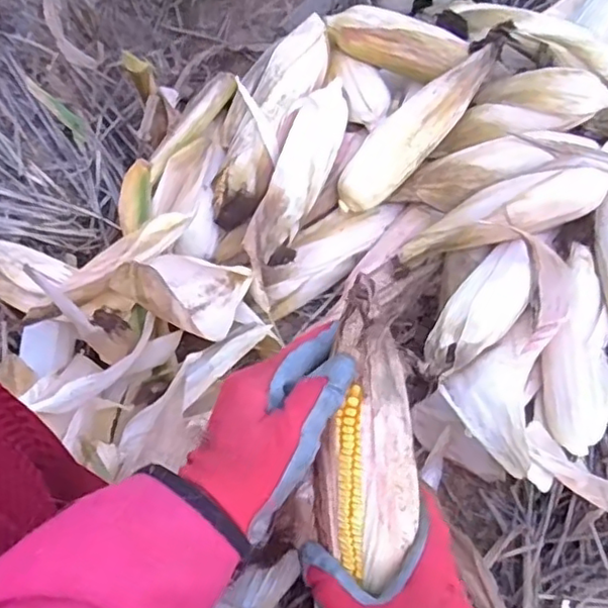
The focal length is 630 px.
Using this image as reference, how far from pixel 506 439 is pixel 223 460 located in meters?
0.337

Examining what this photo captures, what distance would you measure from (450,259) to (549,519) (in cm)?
30.2

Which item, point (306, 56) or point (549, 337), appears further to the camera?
point (306, 56)

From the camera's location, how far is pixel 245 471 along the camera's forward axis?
0.331 m

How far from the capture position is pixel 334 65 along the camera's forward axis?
2.534 feet

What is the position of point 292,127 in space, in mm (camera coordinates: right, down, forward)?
(-13, -203, 723)

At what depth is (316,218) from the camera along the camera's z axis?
751mm

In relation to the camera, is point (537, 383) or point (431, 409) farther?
point (431, 409)

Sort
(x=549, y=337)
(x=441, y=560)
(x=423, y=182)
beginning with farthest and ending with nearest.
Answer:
(x=423, y=182)
(x=549, y=337)
(x=441, y=560)

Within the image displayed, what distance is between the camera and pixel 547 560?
0.657 metres

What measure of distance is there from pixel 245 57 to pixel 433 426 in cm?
57.1

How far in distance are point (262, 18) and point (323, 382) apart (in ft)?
2.385

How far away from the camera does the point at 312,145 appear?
69.3 centimetres

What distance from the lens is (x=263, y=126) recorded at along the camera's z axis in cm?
73.1

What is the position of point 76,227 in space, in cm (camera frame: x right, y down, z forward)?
(-27.8, -9.3, 76.7)

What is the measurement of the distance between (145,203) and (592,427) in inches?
20.86

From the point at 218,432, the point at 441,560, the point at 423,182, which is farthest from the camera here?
the point at 423,182

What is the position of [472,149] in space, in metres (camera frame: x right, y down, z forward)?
(0.190, -0.174, 0.709)

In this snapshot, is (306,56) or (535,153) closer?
(535,153)

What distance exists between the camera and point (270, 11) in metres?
0.909

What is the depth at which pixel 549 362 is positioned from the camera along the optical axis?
0.631m

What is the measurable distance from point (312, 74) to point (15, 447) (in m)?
0.548

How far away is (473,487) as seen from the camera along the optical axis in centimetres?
71.0
